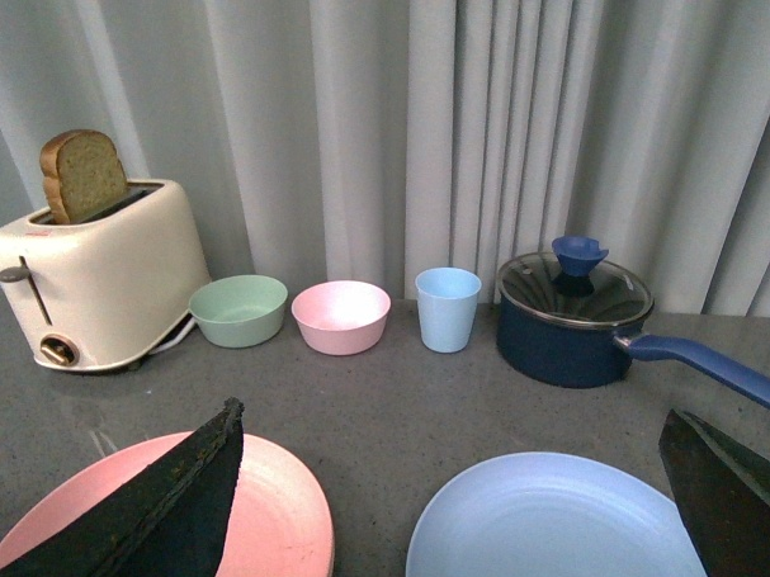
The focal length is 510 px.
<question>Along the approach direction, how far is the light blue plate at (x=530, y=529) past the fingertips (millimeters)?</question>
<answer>Something like 176 millimeters.</answer>
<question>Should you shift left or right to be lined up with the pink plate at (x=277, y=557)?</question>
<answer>Pretty sure it's left.</answer>
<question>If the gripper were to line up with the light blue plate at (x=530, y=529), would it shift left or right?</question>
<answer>It's right for the light blue plate at (x=530, y=529).</answer>
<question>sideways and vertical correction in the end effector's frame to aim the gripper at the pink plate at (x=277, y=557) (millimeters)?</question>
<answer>It's 101 millimeters to the left and 263 millimeters down in the gripper's frame.</answer>
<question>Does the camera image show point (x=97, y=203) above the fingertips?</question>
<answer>Yes.</answer>
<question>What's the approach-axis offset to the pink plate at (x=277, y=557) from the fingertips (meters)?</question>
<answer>Approximately 0.146 meters.</answer>
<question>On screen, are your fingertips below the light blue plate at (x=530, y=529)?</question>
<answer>No.</answer>
